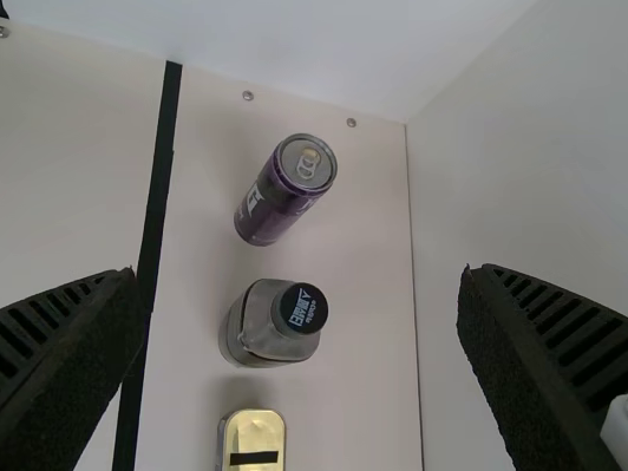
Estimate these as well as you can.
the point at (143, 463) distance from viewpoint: 0.409 m
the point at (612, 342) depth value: 0.075 m
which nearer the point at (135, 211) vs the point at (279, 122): the point at (135, 211)
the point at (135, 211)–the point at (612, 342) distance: 0.468 m
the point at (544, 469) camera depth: 0.069 m
